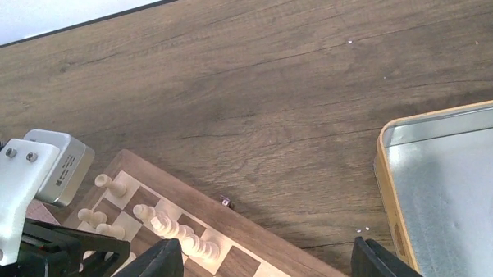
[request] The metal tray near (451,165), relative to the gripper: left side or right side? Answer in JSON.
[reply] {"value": "right"}
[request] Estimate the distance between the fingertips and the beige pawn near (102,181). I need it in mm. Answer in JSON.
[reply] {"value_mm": 272}
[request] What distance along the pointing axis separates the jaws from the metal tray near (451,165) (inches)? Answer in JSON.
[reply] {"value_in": 7.4}
